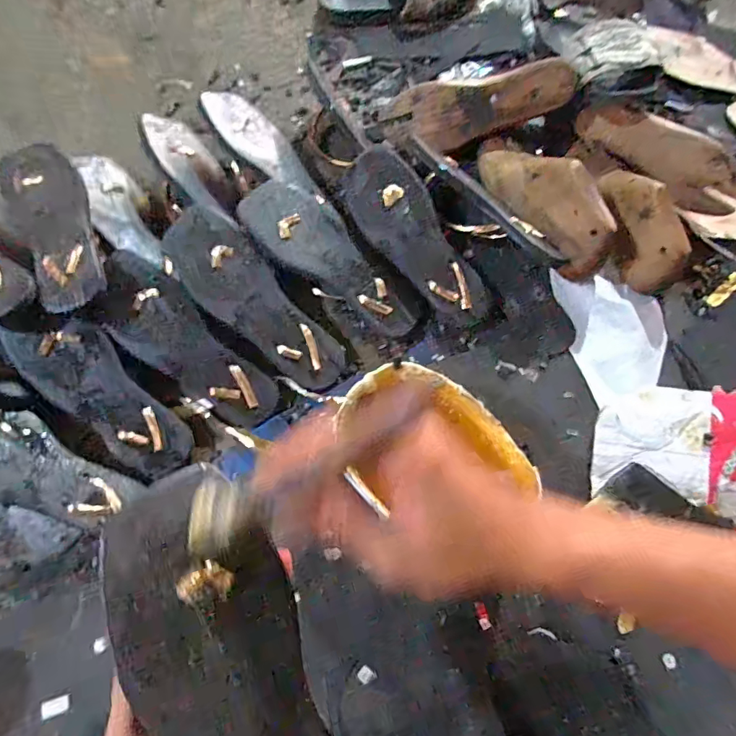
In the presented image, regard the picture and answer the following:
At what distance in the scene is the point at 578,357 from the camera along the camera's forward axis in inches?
21.15

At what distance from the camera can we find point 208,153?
0.611 m

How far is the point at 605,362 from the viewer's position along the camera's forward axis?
0.530 m

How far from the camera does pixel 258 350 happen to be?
529 mm

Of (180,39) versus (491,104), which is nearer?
(491,104)

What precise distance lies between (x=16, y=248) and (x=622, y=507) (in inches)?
26.40

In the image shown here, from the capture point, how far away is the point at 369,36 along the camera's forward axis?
0.720 metres

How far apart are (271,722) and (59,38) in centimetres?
90.0

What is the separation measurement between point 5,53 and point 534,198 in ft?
2.534

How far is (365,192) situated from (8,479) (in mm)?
479

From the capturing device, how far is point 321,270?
1.781ft

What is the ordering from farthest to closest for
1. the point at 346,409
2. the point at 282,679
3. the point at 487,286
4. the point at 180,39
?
the point at 180,39
the point at 487,286
the point at 346,409
the point at 282,679

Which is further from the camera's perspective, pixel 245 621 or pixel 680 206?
pixel 680 206

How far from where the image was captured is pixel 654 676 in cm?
26.5

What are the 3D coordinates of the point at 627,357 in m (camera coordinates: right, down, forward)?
(0.291, -0.011, 0.527)

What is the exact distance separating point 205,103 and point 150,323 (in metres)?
0.275

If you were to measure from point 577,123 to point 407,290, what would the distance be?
13.37 inches

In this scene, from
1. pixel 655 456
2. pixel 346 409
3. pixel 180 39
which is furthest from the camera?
pixel 180 39

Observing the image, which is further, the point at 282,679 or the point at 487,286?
the point at 487,286

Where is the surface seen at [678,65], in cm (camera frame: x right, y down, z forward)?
(46.0, -44.8, 69.7)

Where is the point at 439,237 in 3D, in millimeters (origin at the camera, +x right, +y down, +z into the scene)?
(83, -151, 545)

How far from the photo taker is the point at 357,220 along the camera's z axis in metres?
0.549

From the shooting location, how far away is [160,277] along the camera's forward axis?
0.505 m
